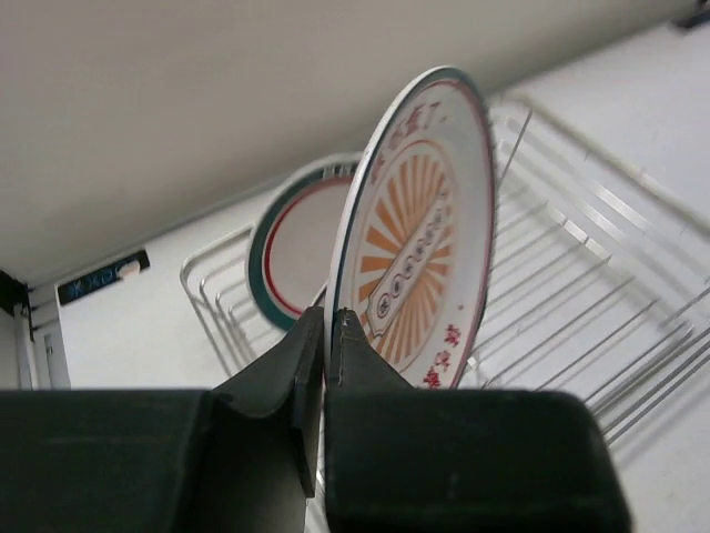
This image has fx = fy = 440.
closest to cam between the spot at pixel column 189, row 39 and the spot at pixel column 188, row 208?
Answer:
The spot at pixel column 189, row 39
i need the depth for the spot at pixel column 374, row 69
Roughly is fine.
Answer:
Roughly 55 centimetres
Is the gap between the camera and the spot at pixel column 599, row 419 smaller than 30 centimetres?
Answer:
Nope
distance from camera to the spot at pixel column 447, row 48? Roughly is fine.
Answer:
Roughly 57 centimetres
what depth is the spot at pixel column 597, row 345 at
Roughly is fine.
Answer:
Roughly 43 centimetres
